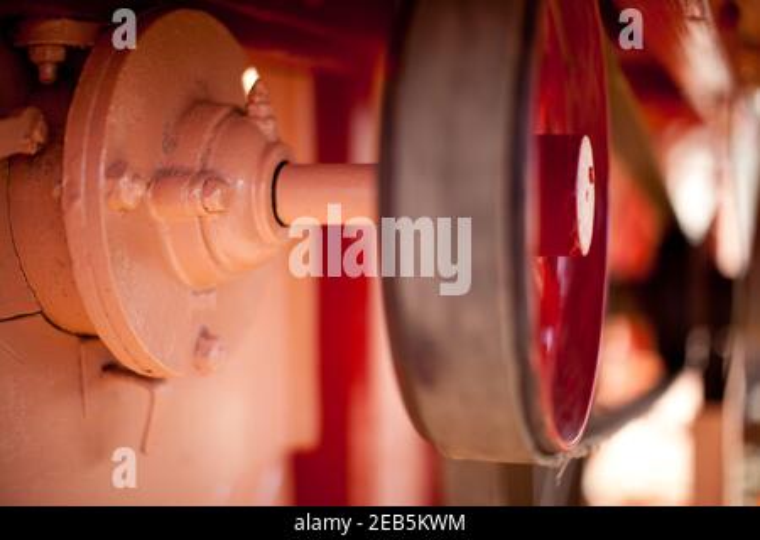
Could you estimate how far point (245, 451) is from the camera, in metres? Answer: 1.096
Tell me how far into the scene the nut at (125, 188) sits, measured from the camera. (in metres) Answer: 0.751
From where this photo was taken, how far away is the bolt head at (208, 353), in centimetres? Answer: 85.7
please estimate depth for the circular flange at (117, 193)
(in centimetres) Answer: 75.0
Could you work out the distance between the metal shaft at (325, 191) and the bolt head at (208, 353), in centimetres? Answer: 13.5
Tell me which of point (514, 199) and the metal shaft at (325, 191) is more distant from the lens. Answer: metal shaft at (325, 191)
